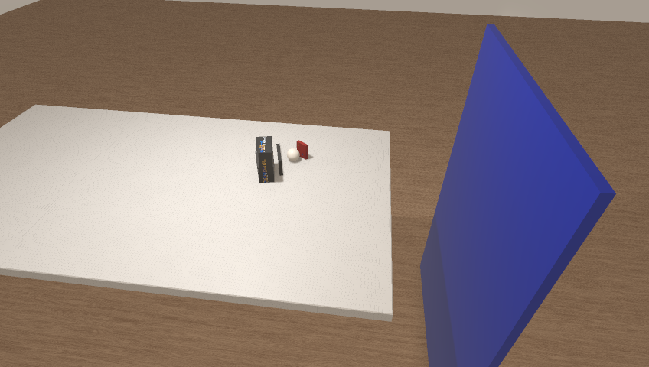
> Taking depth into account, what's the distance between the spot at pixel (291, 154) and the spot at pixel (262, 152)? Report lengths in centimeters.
14.3
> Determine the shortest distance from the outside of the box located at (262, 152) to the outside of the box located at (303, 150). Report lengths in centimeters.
8.8
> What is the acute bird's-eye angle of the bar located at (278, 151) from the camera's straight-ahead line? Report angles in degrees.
9
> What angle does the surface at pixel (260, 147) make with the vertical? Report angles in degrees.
90
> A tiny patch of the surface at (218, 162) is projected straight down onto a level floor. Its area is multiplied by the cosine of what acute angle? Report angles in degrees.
0
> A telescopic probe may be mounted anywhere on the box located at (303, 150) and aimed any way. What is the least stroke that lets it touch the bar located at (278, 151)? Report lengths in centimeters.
5.2
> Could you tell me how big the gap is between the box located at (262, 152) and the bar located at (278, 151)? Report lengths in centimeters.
1.3
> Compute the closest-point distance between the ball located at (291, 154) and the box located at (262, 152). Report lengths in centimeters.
4.5
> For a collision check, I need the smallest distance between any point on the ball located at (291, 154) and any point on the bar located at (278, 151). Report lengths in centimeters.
2.0
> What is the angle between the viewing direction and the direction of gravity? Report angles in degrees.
50
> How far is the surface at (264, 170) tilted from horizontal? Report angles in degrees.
90
